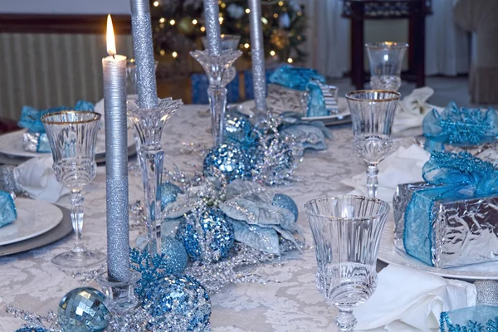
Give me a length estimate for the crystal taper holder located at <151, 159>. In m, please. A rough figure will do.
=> 0.2m
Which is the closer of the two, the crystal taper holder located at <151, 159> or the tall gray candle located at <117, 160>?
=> the tall gray candle
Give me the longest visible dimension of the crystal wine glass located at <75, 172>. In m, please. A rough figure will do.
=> 0.2m
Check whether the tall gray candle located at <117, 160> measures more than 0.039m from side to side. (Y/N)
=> N
